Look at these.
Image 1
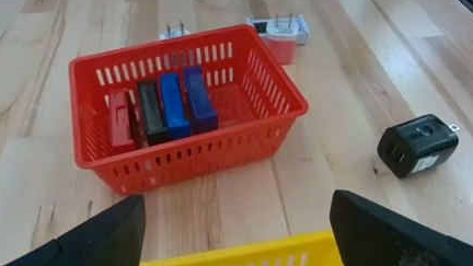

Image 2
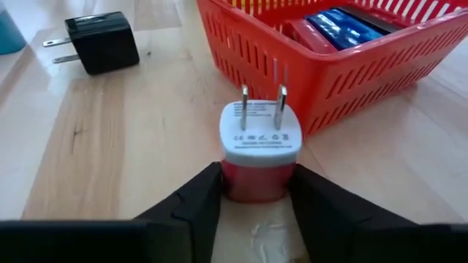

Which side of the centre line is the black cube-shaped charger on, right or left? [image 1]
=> right
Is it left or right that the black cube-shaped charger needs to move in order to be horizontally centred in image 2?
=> right
